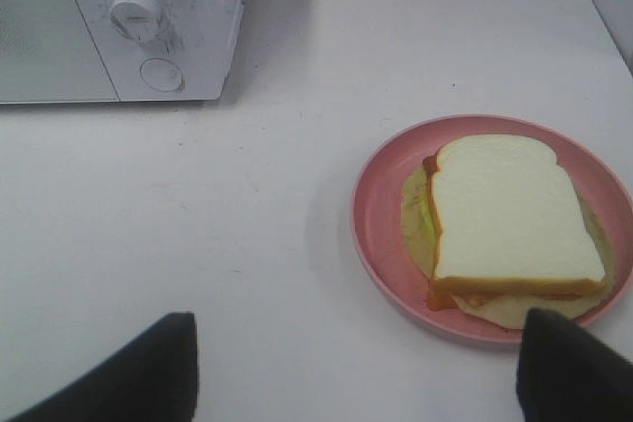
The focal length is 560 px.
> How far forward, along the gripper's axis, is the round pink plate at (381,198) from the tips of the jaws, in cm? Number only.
31
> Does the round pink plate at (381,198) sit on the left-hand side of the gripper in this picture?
No.
